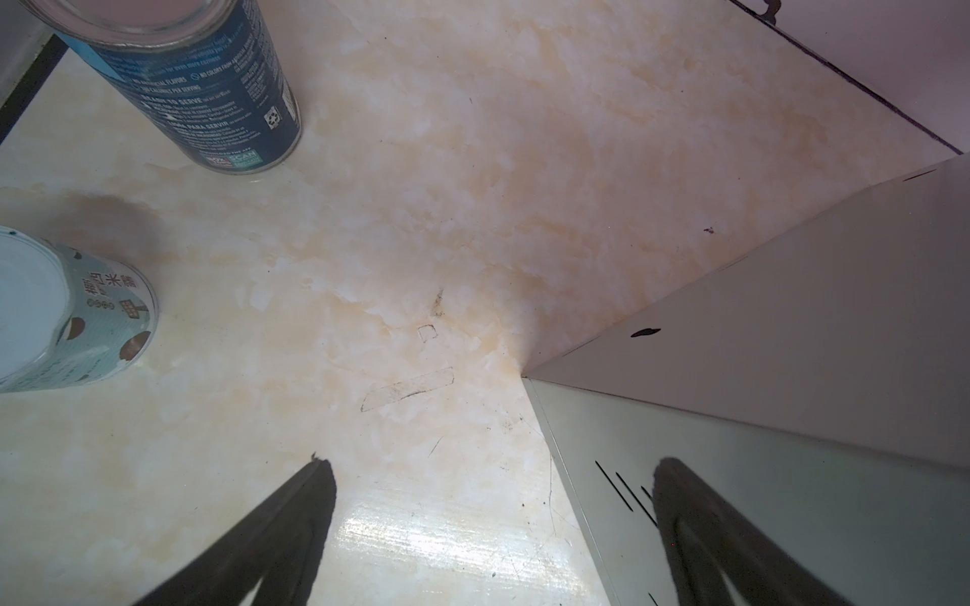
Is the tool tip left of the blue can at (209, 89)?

No.

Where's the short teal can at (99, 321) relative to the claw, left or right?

left

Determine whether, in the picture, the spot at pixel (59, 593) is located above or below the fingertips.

Below.

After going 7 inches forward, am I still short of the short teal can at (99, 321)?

No.

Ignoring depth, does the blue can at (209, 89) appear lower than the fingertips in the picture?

No.

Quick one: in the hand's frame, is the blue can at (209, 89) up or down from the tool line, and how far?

Up 3.7 inches.

